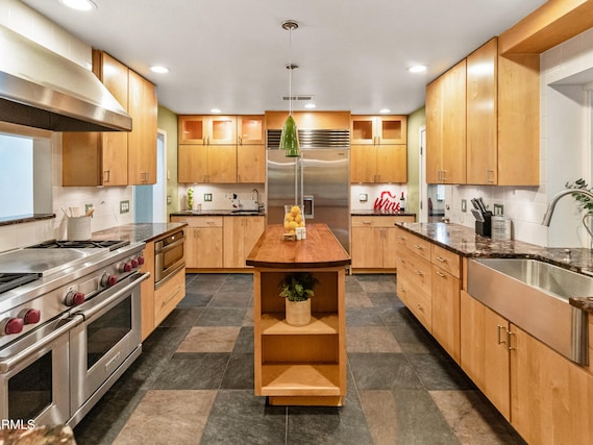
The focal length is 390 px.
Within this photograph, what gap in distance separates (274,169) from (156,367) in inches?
134

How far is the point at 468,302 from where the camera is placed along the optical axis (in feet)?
7.79

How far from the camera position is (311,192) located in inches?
219

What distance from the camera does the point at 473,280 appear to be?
2.32 metres

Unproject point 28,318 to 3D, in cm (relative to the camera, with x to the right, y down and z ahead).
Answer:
(-108, 39, 155)

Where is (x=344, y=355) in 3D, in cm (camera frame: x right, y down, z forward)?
(27, 75, 218)

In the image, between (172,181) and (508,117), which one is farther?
(172,181)

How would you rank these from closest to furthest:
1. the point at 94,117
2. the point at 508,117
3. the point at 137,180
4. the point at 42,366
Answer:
the point at 42,366
the point at 94,117
the point at 508,117
the point at 137,180

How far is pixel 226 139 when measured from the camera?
589 centimetres

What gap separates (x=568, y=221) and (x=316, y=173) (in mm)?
3432

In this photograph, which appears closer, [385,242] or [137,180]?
[137,180]

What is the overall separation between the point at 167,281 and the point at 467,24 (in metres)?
3.06

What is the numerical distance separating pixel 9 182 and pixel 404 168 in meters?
4.90

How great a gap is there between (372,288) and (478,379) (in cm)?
271

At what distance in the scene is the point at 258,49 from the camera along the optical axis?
307 cm

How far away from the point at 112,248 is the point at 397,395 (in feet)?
6.57

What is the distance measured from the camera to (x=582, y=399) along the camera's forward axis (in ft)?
4.61

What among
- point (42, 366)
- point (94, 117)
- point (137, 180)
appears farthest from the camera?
point (137, 180)

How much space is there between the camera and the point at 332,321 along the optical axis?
232 cm

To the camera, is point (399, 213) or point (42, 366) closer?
point (42, 366)

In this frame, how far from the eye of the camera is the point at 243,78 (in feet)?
12.8

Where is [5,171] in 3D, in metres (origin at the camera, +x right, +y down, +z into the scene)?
(-1.83, -0.32, 2.42)

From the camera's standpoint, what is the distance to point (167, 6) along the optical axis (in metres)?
2.34
